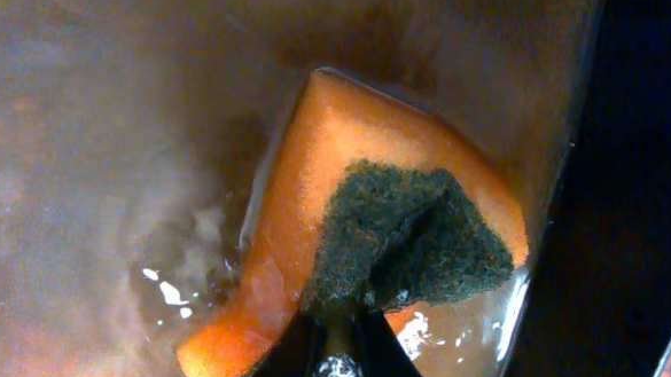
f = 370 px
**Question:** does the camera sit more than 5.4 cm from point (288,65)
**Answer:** yes

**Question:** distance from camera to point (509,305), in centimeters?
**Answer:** around 10.7 cm

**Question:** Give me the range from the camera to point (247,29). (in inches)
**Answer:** around 3.2 in

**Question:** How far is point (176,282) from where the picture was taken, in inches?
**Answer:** around 4.1 in

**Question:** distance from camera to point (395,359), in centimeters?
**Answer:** around 6.2 cm

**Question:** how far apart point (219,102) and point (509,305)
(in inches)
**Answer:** around 3.8 in

